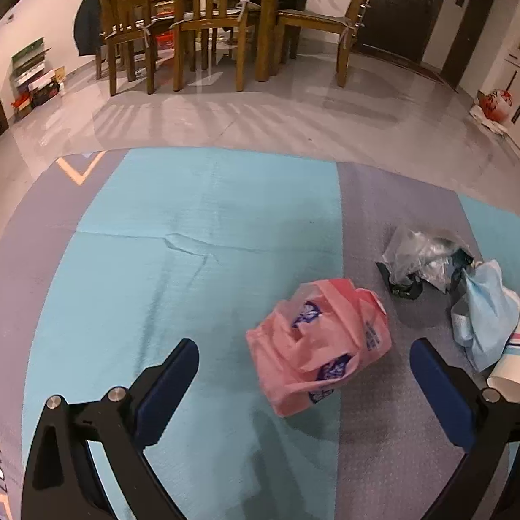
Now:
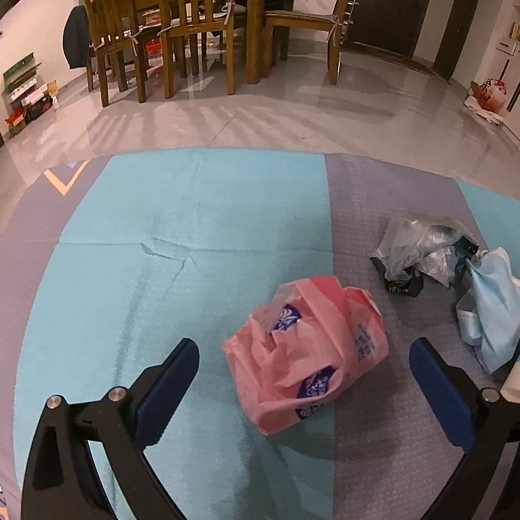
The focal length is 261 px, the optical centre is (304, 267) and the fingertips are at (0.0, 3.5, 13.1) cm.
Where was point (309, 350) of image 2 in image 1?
[330, 341]
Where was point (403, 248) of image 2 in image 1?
[407, 256]
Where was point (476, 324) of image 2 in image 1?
[468, 327]
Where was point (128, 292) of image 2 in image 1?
[150, 284]
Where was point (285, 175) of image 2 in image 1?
[300, 181]
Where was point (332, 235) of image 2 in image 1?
[342, 240]
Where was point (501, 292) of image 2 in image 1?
[492, 299]
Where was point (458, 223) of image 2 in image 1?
[457, 237]
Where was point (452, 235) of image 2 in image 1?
[450, 247]
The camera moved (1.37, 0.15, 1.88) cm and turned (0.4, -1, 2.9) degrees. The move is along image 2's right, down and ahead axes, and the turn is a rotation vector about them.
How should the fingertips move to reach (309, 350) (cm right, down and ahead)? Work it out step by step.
In image 1: (330, 341)
Lens distortion: small
Without the rotation = (330, 341) rotated by (-0.4, 1, -2.9) degrees = (338, 342)
Disparity in x = 338 - 309 = 29 px
Pixels from centre = 338 - 304 = 34 px
Depth = (focal length · move right - pixels from centre · move ahead) / disparity = (261 · 1.37 - 34 · 1.88) / 29 = (357.57 - 63.92) / 29 = 293.65 / 29 = 10.1 cm
Right of the camera = (x - centre x) · depth / focal length = (309 - 304) · 10.1 / 261 = 0.2 cm
Down from the camera = (y - centre y) · depth / focal length = (350 - 267) · 10.1 / 261 = 3.2 cm
From the fingertips = (right, down, depth) - fingertips = (0.2, 3.2, 10.1) - (0.0, 3.5, 13.1) = (0.2, -0.3, -3.0) cm
Would closing now pinch that exact spot? maybe
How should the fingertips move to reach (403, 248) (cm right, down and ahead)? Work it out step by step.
In image 1: (407, 256)
Lens distortion: small
Without the rotation = (407, 256) rotated by (-0.4, 1, -2.9) degrees = (412, 252)
Disparity in x = 412 - 403 = 9 px, too small to triangulate
Depth by eye ≈ 16.1 cm
Right of the camera ≈ 6.5 cm
Down from the camera ≈ -1.2 cm
From the fingertips = (right, down, depth) - fingertips = (6.5, -1.2, 16.1) - (0.0, 3.5, 13.1) = (6.5, -4.7, 3.0) cm
Would closing now pinch that exact spot? no
